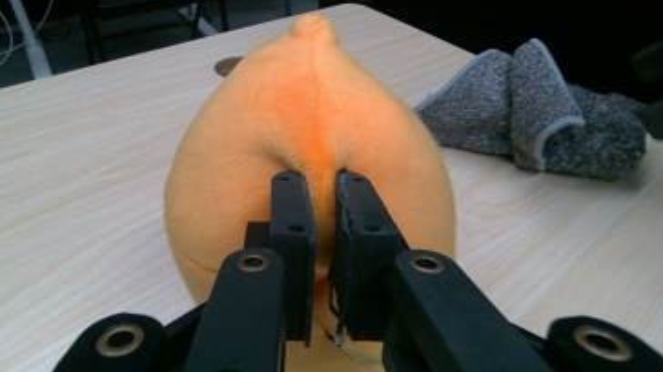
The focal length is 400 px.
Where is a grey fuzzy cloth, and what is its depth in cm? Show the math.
Pixel: (507, 110)
Edge pixels: (519, 167), (551, 59)
Size in the image = √((551 − 519)² + (167 − 59)²) = 113 px
True size ≈ 8.1 cm
Distance = focal length × true size / size in the image = 400 × 8.1 / 113 = 28.7 cm
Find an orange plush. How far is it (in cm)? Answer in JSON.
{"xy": [299, 113], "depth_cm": 10.9}
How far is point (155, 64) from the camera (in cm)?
41.6
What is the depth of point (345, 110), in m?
0.113
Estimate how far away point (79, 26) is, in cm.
191.4
